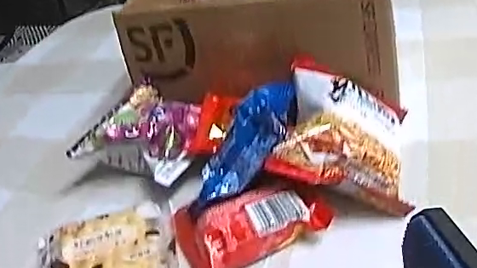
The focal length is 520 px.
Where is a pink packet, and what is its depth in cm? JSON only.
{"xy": [149, 129], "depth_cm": 34.2}
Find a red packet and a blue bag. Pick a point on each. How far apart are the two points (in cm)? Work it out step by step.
Red packet: at (245, 230), depth ≈ 26.5 cm
Blue bag: at (245, 143), depth ≈ 27.8 cm
Gap across the image ≈ 4.5 cm
Depth gap = 27.8 - 26.5 = 1.3 cm
Straight-line distance = √(gap across the image² + depth gap²) = √(4.5² + 1.3²) = 4.7 cm
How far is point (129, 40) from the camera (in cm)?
38.4
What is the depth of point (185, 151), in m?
0.337
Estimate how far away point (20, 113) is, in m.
0.528
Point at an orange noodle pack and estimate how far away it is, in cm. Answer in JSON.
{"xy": [345, 150], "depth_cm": 26.9}
